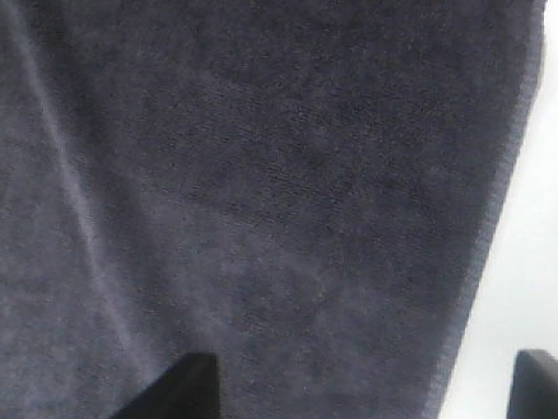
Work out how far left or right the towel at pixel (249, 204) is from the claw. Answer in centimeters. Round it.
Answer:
Should be 4 centimeters to the left.
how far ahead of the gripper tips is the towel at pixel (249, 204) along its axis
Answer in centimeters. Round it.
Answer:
12 centimeters ahead.
